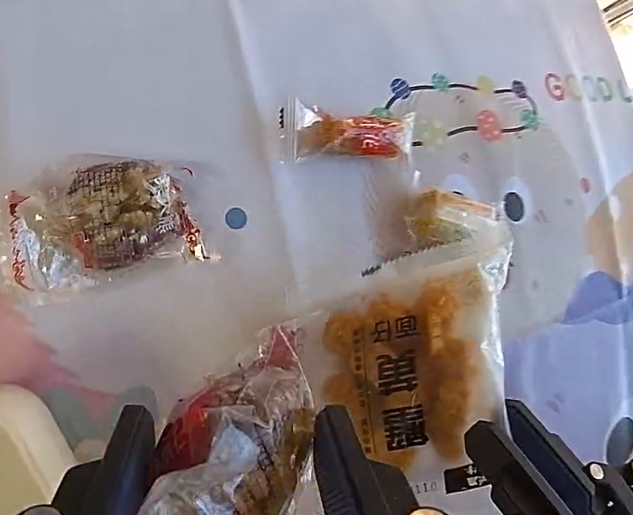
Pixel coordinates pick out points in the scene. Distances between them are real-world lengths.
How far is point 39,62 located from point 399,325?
0.698ft

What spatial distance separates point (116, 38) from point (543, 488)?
27.6 cm

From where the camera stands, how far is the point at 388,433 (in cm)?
19.0

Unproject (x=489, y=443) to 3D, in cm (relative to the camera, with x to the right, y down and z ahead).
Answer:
(6.4, 6.5, 17.6)

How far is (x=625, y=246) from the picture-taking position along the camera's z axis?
0.35 m

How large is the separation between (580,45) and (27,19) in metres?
0.38

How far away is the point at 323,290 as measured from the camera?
0.27 metres

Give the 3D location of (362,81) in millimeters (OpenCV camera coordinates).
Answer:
(28, -98, 286)

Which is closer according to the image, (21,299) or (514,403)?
(514,403)

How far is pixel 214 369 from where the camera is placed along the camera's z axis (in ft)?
0.81

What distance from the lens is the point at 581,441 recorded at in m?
0.33

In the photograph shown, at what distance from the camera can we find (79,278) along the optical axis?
0.23 metres

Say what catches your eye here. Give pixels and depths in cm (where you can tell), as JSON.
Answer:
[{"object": "clear-and-red wrapped nut snack", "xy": [230, 481]}, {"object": "matching nut snack", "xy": [106, 223], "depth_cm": 21.0}, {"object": "orange-red wrapped snack", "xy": [350, 134], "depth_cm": 25.7}, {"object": "cartoon tablecloth", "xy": [58, 68], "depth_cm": 23.2}, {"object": "yellow wrapped biscuit", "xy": [445, 214], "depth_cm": 27.4}]

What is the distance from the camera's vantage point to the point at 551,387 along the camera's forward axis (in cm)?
31.7

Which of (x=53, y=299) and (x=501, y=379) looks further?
(x=53, y=299)

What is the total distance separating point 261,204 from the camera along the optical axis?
261 millimetres

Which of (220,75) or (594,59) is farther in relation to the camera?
(594,59)

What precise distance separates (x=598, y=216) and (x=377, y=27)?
0.20 m
